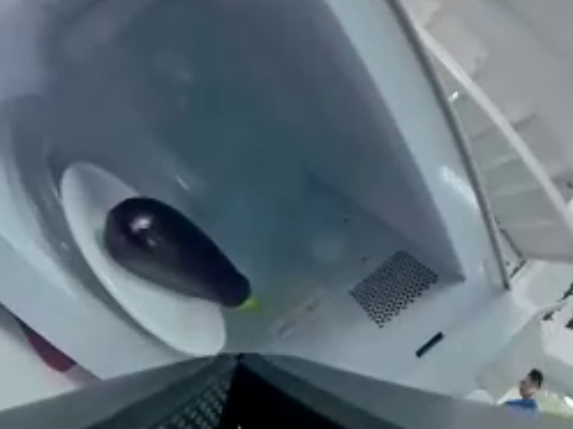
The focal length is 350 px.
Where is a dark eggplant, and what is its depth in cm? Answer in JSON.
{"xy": [149, 238], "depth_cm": 18.1}
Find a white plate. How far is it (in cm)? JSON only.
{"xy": [190, 326], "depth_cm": 20.1}
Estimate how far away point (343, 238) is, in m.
0.312
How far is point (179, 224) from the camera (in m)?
0.199
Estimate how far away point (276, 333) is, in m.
0.263
